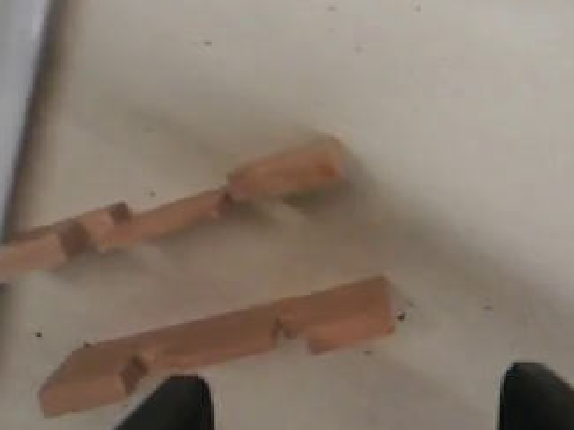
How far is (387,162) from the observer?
0.19 metres

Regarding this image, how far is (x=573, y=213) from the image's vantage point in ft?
0.63

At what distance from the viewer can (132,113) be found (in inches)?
7.67

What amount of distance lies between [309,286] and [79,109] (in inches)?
2.56

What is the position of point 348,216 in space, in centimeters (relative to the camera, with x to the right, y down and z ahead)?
(1.4, 0.0, 19.5)

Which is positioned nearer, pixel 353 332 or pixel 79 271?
pixel 353 332

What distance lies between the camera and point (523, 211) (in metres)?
0.19

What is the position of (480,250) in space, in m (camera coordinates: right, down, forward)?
(0.044, 0.008, 0.195)

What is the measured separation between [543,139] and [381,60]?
4.0 cm

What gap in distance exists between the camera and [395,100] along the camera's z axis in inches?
7.51

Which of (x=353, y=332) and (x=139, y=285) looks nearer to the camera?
(x=353, y=332)

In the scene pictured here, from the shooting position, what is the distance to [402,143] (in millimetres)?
192

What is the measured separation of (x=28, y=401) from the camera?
0.681 ft

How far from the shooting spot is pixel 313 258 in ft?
0.65

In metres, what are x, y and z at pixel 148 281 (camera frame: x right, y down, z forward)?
(-0.032, 0.015, 0.201)

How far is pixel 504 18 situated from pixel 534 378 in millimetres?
100

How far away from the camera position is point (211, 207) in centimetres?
19.1

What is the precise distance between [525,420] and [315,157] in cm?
9.5

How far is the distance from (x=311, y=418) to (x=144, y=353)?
4.3cm
